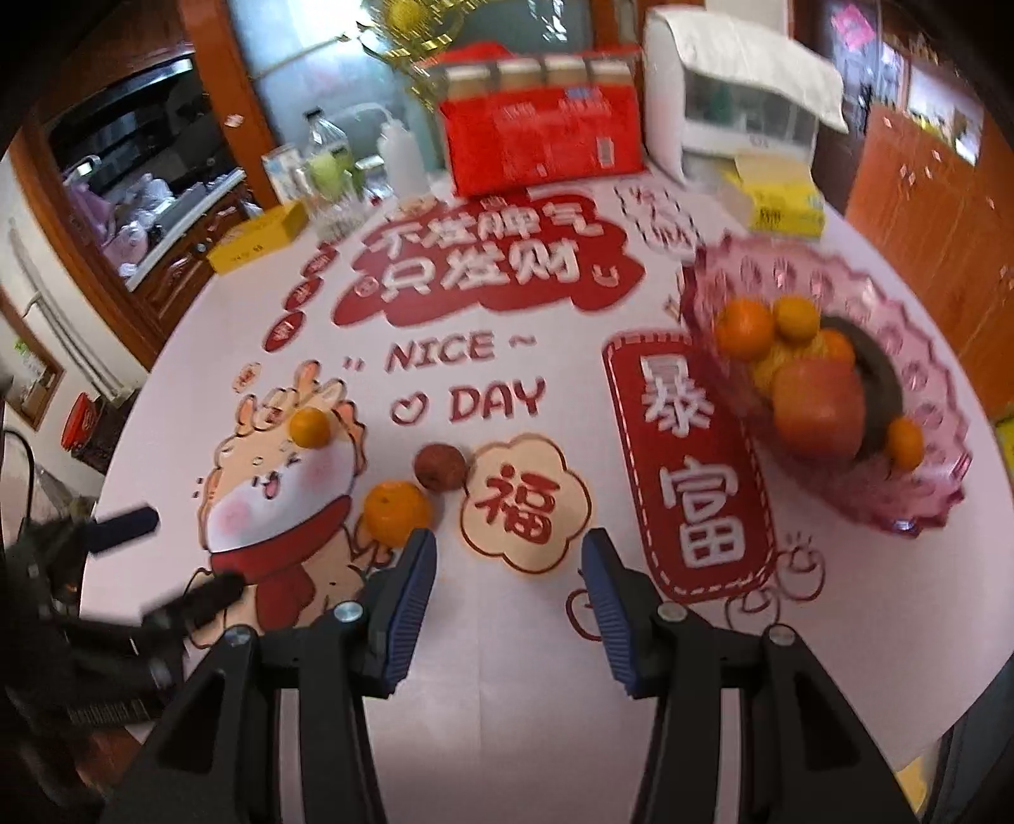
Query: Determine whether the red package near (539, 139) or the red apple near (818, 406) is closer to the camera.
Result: the red apple
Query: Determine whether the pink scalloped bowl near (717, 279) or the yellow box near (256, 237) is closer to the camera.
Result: the pink scalloped bowl
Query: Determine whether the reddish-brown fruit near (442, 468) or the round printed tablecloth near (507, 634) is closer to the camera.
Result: the round printed tablecloth
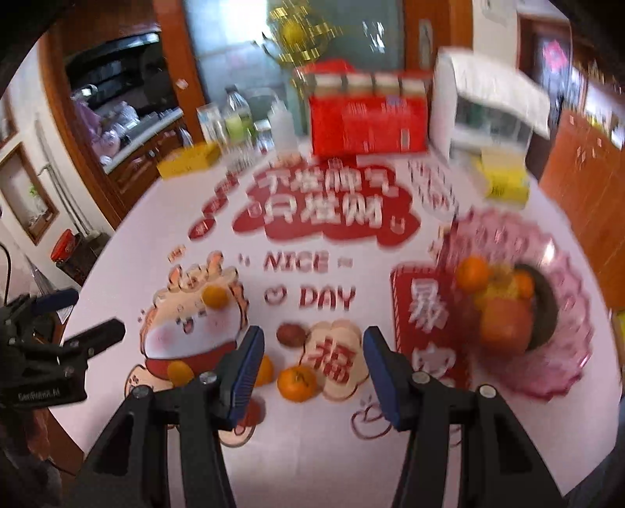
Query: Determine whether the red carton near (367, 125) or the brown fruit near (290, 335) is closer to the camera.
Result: the brown fruit
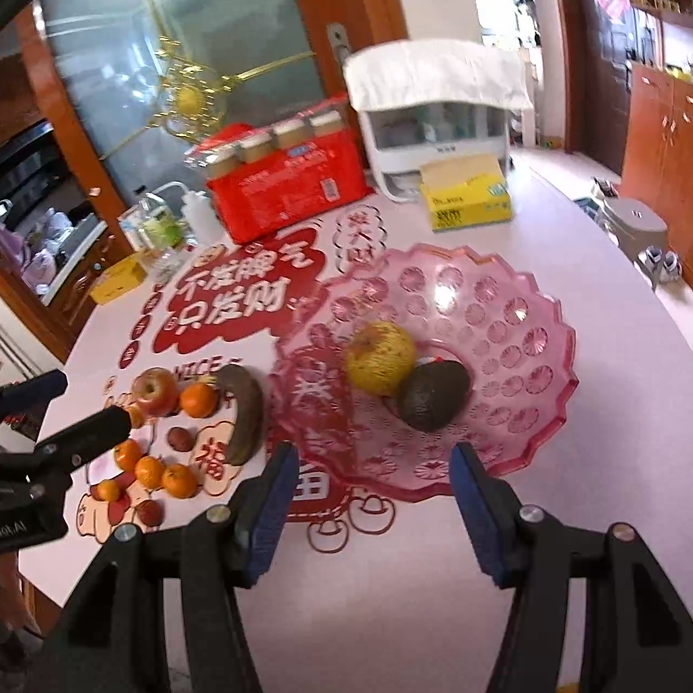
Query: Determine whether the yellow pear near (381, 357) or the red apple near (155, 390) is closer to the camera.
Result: the yellow pear
